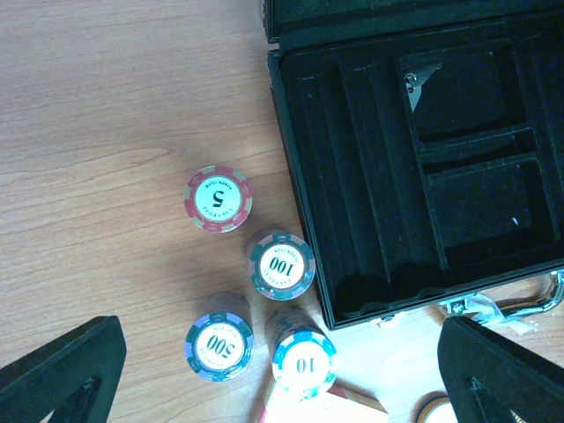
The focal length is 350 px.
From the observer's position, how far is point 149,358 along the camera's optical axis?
26.0cm

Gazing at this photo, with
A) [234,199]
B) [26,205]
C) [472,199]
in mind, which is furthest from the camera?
[472,199]

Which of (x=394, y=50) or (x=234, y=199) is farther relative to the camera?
(x=394, y=50)

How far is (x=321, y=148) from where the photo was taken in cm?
26.9

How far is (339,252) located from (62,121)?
9.24 inches

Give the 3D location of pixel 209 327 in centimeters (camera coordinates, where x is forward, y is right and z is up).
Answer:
(19.7, -4.0, -6.5)

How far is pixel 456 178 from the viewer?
281 millimetres

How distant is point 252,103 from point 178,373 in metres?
0.218

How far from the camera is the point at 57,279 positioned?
25.6 cm

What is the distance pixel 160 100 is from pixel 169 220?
0.095m

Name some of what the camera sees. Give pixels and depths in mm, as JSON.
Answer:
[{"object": "black case", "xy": [369, 193], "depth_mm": 255}]

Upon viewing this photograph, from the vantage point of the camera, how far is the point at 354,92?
27.1cm

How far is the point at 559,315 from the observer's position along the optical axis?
295 millimetres

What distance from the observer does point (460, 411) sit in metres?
0.084

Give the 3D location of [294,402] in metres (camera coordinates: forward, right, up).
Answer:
(0.249, 0.012, -0.137)

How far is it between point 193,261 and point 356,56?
199 mm

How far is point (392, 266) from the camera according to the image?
26.8 cm

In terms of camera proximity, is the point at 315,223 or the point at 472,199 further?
the point at 472,199
